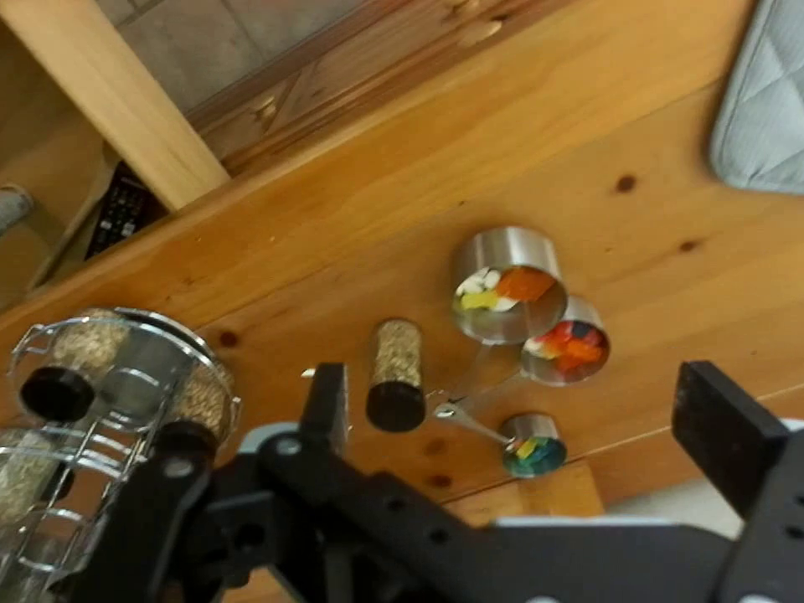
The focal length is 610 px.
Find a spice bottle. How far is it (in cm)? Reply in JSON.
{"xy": [397, 396], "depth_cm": 43.7}
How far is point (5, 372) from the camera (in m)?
0.55
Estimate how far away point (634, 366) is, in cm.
53.6
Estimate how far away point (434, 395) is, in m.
0.55
